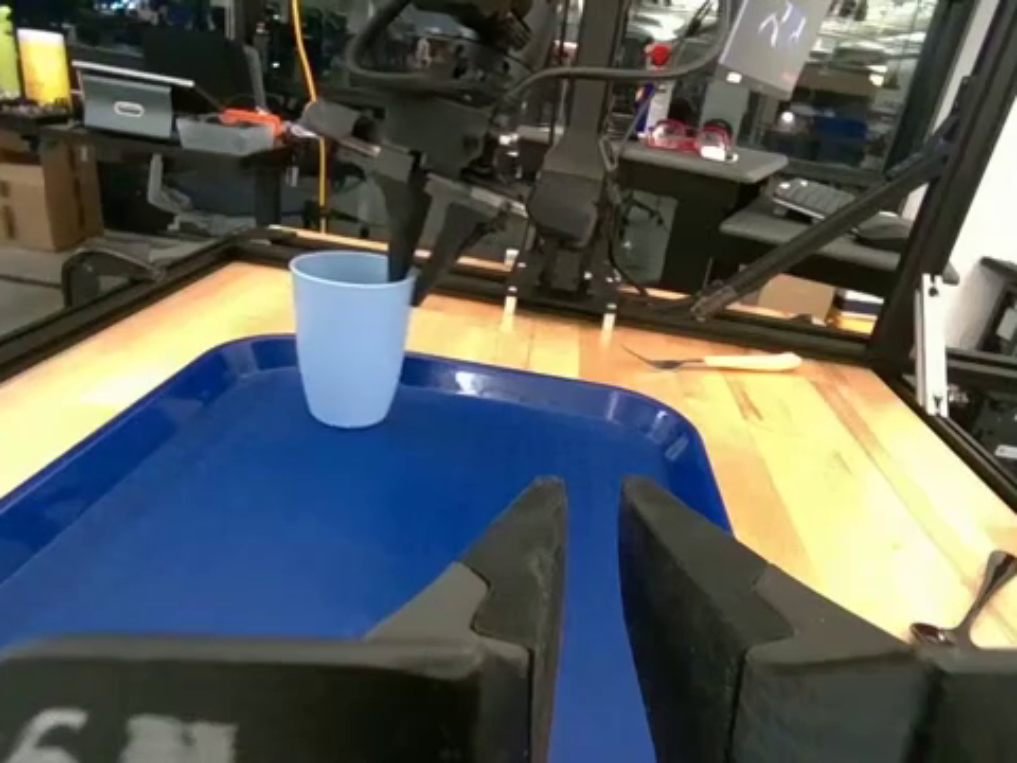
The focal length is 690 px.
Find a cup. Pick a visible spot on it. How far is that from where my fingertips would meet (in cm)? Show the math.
Where the fingertips would meet: pixel (588, 507), depth ≈ 11.0 cm
Cup: pixel (352, 306), depth ≈ 42.5 cm
Forward = object depth - fingertip depth = 42.5 - 11.0 = 31.5 cm
Right of the fingertips ≈ -11.7 cm
Down from the fingertips ≈ -6.9 cm
Distance = sqrt(forward^2 + right^2 + down^2) = sqrt(31.5^2 + (-11.7)^2 + (-6.9)^2) = 34.3 cm
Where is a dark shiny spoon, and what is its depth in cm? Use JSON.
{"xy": [1001, 564], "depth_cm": 43.3}
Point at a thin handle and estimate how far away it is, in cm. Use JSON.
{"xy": [784, 361], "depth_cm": 71.0}
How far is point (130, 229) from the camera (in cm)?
292.2
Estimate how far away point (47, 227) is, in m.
2.768
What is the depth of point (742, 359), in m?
0.697
